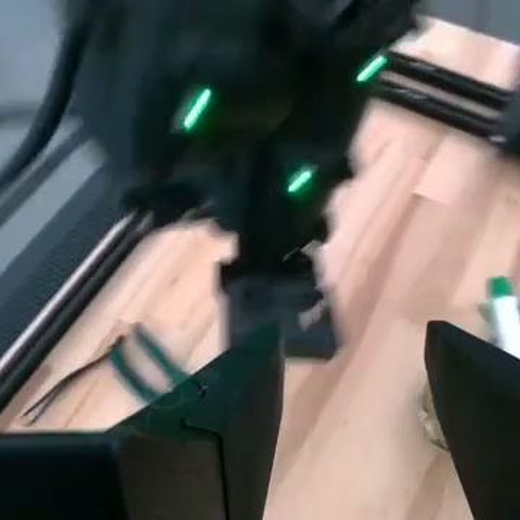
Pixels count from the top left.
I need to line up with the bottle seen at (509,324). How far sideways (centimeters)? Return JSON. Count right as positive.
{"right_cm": 12}
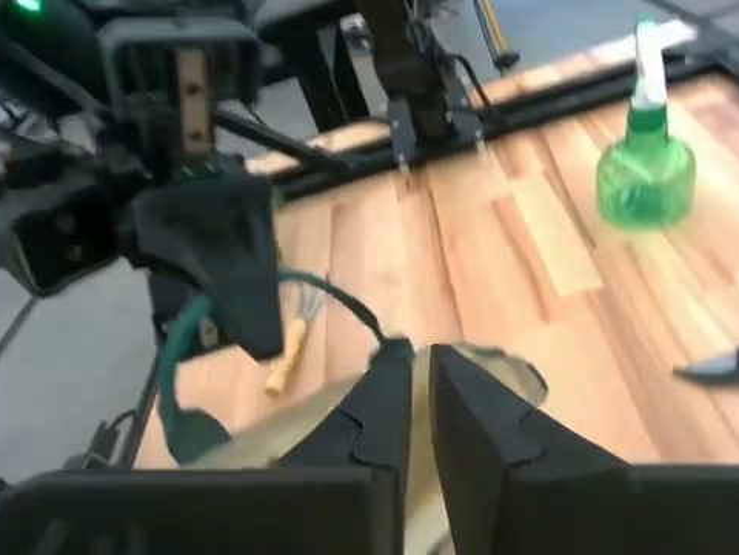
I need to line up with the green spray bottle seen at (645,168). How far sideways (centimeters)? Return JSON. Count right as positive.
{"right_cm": 24}
